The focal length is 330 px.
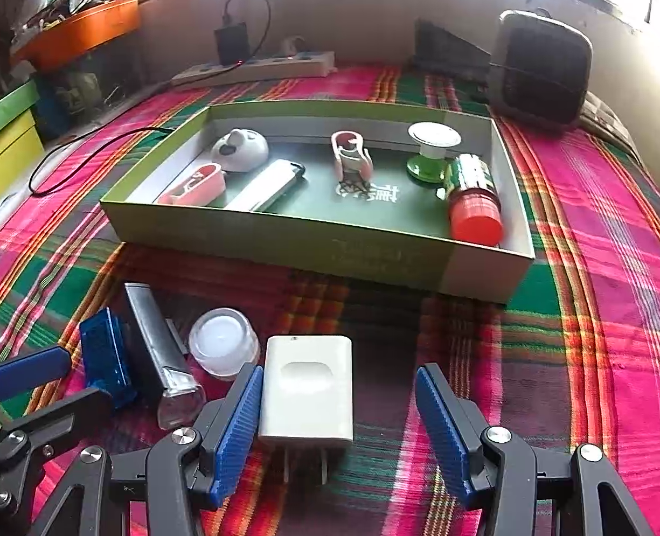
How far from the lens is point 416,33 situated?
412 millimetres

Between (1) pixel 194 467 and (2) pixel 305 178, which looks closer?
(1) pixel 194 467

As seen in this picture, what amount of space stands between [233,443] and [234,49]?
20.67 inches

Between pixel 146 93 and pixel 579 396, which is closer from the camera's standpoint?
pixel 579 396

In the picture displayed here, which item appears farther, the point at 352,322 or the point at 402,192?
the point at 402,192

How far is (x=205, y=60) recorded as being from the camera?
509 millimetres

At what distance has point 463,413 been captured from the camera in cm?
8.1

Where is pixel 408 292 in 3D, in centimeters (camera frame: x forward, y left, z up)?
(15.6, -3.8, -1.1)

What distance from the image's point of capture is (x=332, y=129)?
9.91 inches

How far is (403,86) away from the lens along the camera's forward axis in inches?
14.61

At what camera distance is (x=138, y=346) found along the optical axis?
11.6 centimetres

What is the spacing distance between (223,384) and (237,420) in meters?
0.049

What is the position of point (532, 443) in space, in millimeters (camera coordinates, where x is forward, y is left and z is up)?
(102, -82, -70)

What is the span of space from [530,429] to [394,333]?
7.5 centimetres

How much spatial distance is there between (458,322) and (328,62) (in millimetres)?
425

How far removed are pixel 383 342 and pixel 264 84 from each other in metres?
0.404

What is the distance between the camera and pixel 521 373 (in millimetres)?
124

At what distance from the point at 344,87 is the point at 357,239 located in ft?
1.021

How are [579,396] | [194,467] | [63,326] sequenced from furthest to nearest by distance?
[63,326]
[579,396]
[194,467]

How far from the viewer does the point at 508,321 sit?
14.2cm

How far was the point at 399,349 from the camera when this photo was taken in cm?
13.7

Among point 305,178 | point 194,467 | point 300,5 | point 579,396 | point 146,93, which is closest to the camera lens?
point 194,467

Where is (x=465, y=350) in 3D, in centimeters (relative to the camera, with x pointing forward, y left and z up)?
(13.4, -5.9, -3.6)
